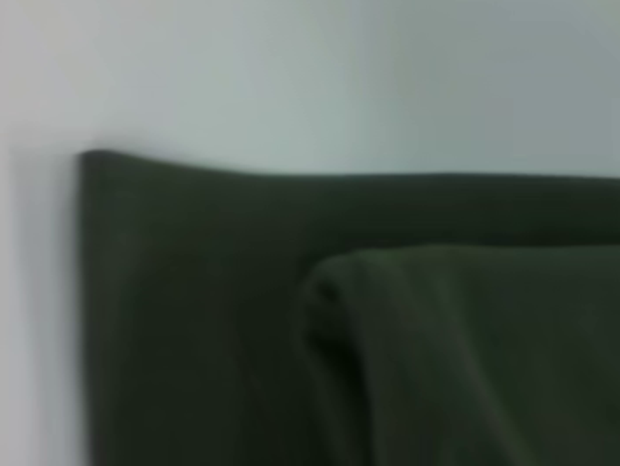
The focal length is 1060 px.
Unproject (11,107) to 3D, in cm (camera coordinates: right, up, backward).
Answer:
(-5.9, 2.5, -21.7)

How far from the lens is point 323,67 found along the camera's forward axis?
9.78 inches

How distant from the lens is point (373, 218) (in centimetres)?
24.2

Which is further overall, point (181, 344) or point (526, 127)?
point (526, 127)

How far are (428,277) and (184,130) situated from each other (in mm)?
63

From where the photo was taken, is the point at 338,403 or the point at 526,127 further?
the point at 526,127

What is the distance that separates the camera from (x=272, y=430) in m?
0.219

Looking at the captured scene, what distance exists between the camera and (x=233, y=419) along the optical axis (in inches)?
8.53

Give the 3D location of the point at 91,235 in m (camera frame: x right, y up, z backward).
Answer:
(-0.043, -0.001, -0.212)

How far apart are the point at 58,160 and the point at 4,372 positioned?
44mm

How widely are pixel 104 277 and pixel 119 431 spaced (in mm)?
31

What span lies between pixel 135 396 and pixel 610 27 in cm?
16.3

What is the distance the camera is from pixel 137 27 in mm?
233

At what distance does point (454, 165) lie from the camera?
25.5cm

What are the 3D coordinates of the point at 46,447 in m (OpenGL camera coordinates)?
(-0.049, -0.040, -0.200)

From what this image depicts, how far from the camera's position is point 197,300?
221 millimetres

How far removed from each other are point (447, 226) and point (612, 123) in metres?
0.060

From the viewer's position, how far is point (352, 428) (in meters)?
0.223

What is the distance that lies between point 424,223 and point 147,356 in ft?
0.241

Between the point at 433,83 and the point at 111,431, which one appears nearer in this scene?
the point at 111,431

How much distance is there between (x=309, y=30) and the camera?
250mm
